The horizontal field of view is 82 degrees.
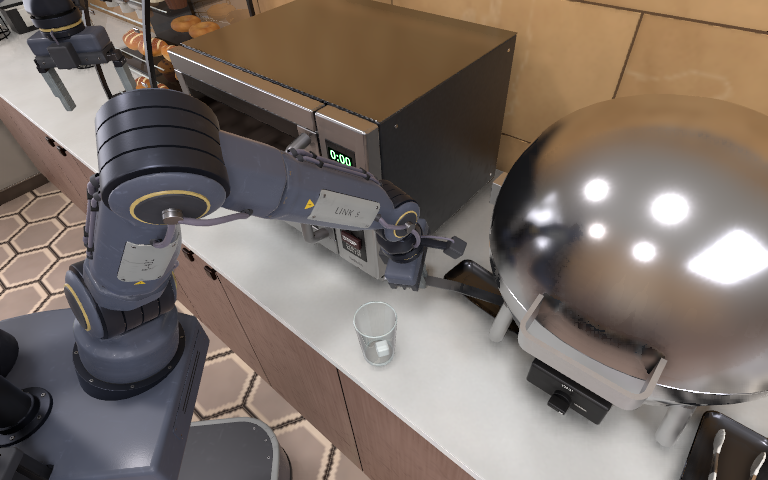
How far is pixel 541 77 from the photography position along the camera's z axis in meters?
0.937

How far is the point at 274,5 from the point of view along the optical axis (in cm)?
136.7

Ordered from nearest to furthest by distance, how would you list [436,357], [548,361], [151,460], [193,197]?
[193,197], [548,361], [151,460], [436,357]

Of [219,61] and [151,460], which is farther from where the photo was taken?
[219,61]

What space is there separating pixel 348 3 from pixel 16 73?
5.157 ft

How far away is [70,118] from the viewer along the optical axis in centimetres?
147.4

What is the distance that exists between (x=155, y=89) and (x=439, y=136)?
21.50 inches

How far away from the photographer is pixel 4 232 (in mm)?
2354

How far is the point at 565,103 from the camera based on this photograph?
93.5 cm

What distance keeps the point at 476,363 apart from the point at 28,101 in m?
1.800

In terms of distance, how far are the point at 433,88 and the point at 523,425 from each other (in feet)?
1.823

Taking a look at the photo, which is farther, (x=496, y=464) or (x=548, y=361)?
(x=496, y=464)

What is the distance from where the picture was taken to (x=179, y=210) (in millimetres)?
352

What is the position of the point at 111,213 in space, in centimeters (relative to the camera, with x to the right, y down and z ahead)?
(-23.5, -2.3, 38.0)

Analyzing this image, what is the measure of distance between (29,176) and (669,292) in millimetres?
3211

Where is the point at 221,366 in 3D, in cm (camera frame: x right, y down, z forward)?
(-63.4, 49.4, 171.9)

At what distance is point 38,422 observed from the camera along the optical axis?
0.652 meters

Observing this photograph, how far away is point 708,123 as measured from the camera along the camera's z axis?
0.466 meters

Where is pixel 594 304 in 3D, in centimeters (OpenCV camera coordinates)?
(23.4, 7.2, 49.1)

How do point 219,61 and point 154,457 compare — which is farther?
point 219,61

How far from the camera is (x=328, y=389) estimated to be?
3.395ft

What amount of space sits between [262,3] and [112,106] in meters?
1.262

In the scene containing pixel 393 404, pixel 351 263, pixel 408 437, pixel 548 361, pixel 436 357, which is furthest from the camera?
pixel 351 263
